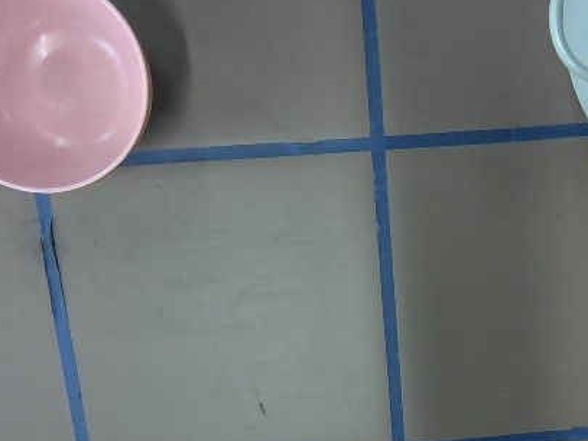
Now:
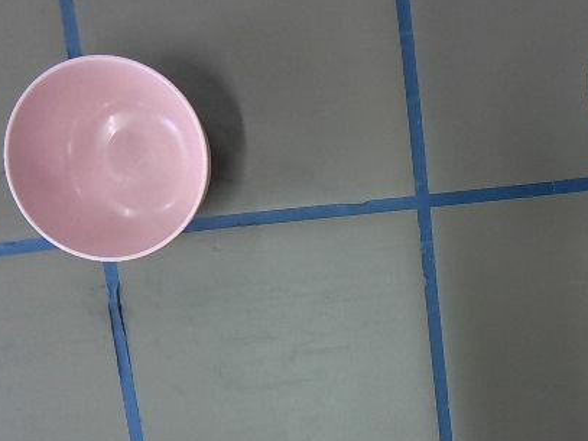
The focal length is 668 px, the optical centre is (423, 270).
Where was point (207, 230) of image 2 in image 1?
[148, 165]
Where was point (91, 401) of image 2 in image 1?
[23, 341]
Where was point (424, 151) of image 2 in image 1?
[379, 90]
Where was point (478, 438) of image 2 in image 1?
[427, 387]
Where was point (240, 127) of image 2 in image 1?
[185, 56]
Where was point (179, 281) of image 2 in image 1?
[118, 217]
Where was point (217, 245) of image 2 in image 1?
[159, 180]
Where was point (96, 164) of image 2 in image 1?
[26, 88]
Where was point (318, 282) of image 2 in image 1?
[266, 224]
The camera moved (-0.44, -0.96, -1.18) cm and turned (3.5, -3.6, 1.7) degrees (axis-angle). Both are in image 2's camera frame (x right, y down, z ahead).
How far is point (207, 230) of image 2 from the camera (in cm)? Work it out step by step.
Match in image 1: (148, 165)
Lens distortion: small
Without the rotation = (148, 165) rotated by (-3.5, 3.6, -1.7) degrees = (195, 216)
Shift in y = 216 - 230 = -14 px
Pixels from centre = 216 - 270 = -54 px
Depth = (focal length * move down - pixels from centre * move ahead) / shift = (668 * (-0.96) - (-54) * (-1.18)) / (-14) = (-641.28 - 63.72) / (-14) = -705 / (-14) = 50.4 cm
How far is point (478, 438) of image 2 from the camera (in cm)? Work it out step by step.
Match in image 1: (427, 387)
Lens distortion: small
Without the rotation = (427, 387) rotated by (-3.5, 3.6, -1.7) degrees = (474, 429)
Shift in y = 429 - 438 = -9 px, too small to triangulate
Depth by eye: about 52.1 cm
